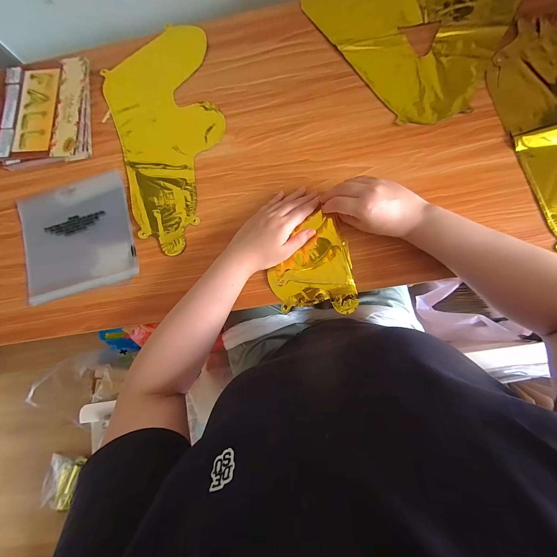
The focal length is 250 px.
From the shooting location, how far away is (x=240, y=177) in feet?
1.404

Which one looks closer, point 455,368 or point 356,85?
point 455,368

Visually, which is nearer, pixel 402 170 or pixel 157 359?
pixel 157 359

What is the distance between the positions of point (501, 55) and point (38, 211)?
2.729 ft

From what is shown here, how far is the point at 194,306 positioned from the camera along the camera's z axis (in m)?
0.342

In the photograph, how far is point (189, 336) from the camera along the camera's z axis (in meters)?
0.329

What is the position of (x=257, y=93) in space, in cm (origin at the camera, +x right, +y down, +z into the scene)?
(-3.8, -33.2, 44.2)

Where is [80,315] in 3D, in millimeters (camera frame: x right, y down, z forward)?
(-341, 64, 425)

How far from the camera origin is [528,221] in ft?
1.225

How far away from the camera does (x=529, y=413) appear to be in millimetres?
169

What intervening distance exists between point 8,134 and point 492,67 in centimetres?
84.9

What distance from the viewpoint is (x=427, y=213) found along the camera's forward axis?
328mm

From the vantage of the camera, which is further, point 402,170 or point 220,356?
point 220,356

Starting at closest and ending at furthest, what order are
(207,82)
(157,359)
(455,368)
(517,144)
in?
(455,368) < (157,359) < (517,144) < (207,82)

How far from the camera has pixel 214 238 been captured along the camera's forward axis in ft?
1.373

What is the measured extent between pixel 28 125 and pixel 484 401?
0.758m

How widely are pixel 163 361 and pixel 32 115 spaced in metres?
0.520

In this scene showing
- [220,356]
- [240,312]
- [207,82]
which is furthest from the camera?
[220,356]

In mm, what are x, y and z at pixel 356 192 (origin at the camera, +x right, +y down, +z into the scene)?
(103, -113, 327)

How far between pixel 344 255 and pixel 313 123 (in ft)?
0.778

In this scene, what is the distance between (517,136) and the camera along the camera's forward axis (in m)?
0.389

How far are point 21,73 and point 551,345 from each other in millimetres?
938

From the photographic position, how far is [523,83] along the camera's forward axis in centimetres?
39.4
